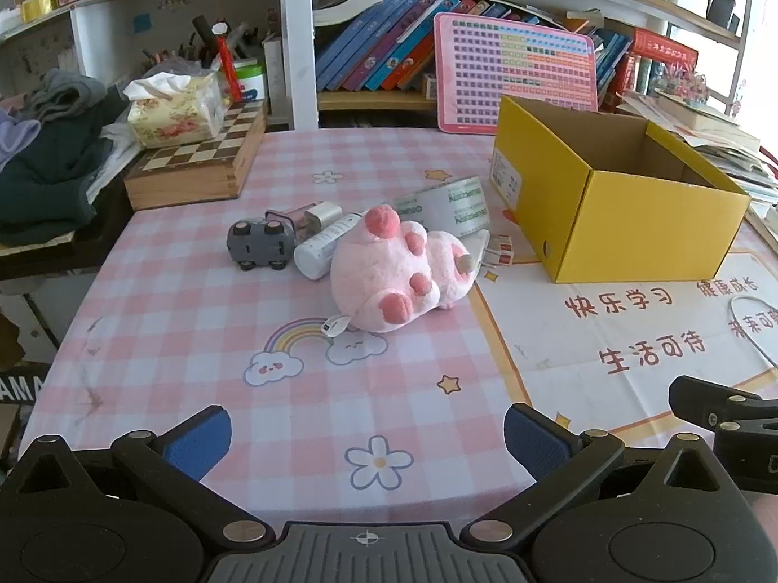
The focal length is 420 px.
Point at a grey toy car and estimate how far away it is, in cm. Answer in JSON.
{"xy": [256, 241], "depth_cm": 36.2}
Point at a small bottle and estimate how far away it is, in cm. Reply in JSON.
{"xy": [313, 257], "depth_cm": 34.8}
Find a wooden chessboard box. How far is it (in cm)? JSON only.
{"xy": [203, 170], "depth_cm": 44.8}
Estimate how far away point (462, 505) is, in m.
0.224
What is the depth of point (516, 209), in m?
0.442
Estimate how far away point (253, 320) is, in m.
0.332
